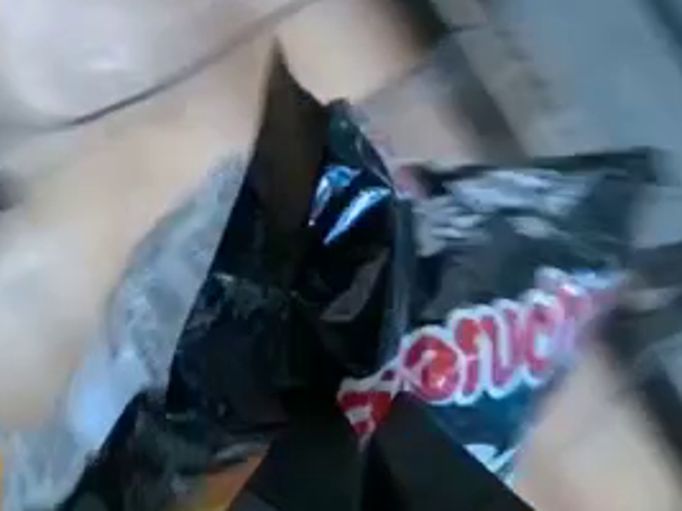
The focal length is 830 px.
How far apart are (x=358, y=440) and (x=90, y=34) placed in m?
0.340

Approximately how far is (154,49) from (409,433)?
1.125 ft

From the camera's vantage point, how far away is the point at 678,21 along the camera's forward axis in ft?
5.846

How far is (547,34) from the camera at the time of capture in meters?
1.633

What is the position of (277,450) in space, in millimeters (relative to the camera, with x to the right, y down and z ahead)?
(-7, 20, 83)

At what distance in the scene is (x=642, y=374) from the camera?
496mm

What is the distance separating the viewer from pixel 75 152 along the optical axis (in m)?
0.369

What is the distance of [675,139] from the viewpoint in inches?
68.01

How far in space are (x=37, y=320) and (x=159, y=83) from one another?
0.421ft

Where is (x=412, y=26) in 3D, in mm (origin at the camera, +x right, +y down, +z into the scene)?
(38, -126, 471)

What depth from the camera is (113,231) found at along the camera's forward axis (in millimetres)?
372

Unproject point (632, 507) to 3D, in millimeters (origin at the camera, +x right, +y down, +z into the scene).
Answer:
(167, 146, 493)

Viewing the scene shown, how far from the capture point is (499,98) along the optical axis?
47.8 cm

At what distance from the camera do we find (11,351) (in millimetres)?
340

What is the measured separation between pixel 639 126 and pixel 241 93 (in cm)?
143.7

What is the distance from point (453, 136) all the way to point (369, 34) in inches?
2.89

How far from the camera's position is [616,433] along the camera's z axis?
496 millimetres

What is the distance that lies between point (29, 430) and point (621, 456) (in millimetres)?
336
